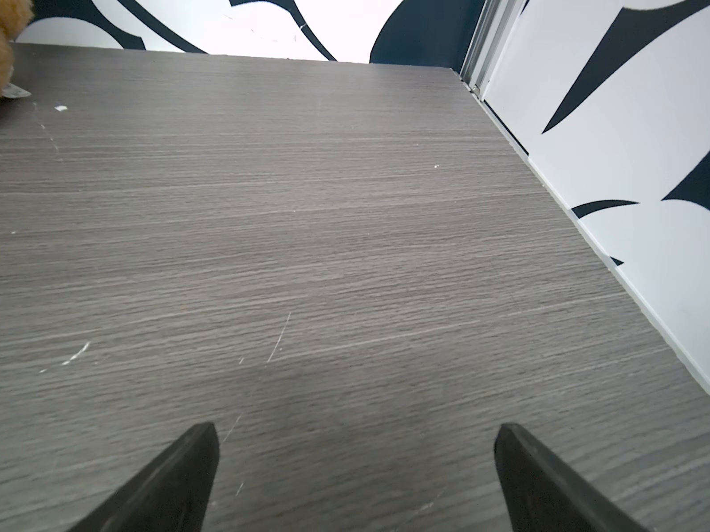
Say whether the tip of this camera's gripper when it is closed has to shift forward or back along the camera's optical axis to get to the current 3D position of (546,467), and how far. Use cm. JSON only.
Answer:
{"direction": "back", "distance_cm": 2.7}

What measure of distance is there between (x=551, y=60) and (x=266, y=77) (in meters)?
0.316

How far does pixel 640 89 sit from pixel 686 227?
0.115 meters

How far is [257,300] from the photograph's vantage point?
16.8cm

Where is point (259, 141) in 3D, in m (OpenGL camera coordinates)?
(-0.080, 0.099, -0.257)

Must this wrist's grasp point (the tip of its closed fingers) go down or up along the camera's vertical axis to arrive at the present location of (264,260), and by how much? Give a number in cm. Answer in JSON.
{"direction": "up", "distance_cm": 5.4}

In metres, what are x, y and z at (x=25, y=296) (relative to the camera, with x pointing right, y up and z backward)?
(-0.167, -0.015, -0.158)

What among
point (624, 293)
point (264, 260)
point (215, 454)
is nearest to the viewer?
point (215, 454)

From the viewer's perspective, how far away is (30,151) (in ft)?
0.721

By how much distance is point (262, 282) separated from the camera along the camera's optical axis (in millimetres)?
175

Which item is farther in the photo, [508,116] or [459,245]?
[508,116]

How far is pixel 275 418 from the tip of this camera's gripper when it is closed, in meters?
0.058

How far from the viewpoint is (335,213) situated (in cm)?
21.6

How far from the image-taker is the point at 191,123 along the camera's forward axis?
0.859ft

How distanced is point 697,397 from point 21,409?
342 mm

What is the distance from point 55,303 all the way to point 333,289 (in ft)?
0.462

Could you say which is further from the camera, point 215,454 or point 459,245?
point 459,245

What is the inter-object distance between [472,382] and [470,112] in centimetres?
30.8

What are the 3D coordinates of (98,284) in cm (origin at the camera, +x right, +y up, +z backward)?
(-13.7, -0.9, -16.5)

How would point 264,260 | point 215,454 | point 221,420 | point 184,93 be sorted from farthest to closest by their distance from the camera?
point 184,93 > point 264,260 > point 221,420 > point 215,454

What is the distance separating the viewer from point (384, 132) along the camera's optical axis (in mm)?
293

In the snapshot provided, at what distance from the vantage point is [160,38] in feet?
1.116

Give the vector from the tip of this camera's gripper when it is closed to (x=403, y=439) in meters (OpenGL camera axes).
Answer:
(0.018, -0.023, -0.040)

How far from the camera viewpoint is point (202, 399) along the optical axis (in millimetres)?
137

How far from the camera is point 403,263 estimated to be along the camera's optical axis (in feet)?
0.647
